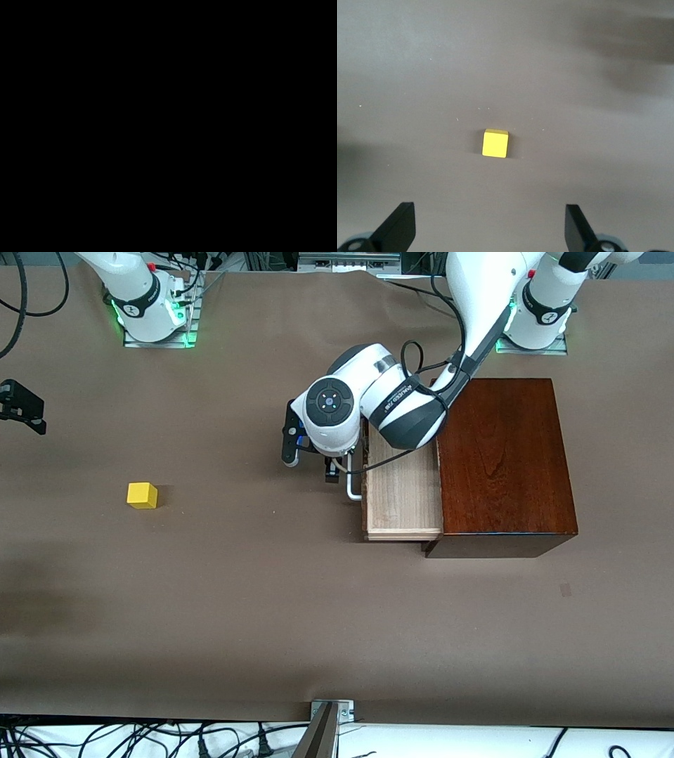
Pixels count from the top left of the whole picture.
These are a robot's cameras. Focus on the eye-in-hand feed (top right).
Depth-wise, along the approach, the yellow block located at (x=496, y=143) lies in front of the fingers by 35 centimetres.
